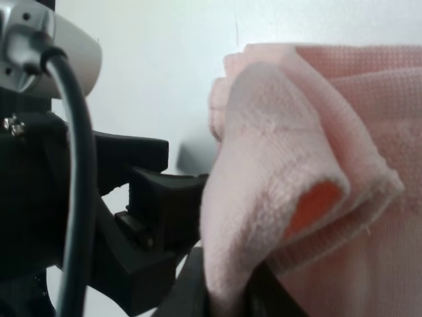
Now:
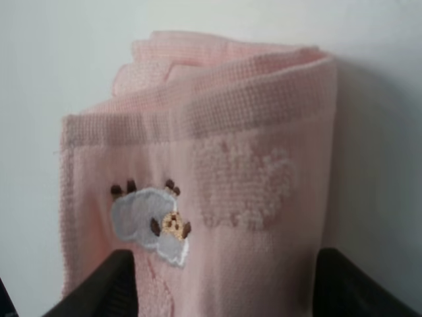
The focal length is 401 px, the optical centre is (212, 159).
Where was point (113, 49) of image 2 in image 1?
[177, 96]
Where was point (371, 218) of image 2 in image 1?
out of view
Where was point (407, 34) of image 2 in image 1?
out of view
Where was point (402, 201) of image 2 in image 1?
out of view
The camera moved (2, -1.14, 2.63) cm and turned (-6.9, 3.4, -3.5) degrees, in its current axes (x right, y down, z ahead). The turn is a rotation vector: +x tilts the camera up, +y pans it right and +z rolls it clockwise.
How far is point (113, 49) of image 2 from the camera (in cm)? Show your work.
Same point in image 1: (177, 96)
Lens distortion: small
Corrected for the turn = (177, 96) rotated by (6.9, -3.4, 3.5) degrees = (157, 42)
Parallax in x = 157 − 113 = 44 px
Pixels from centre = 157 − 212 = -55 px
Depth = (focal length × move right − pixels from centre × move ahead) ÷ parallax = (401 × 2 − (-55) × 2.63) ÷ 44 = (802 − (-144.65)) ÷ 44 = 946.65 ÷ 44 = 21.5 cm
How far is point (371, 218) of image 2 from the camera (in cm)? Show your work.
Same point in image 1: out of view, so can't triangulate
Depth by eye ≈ 12.0 cm
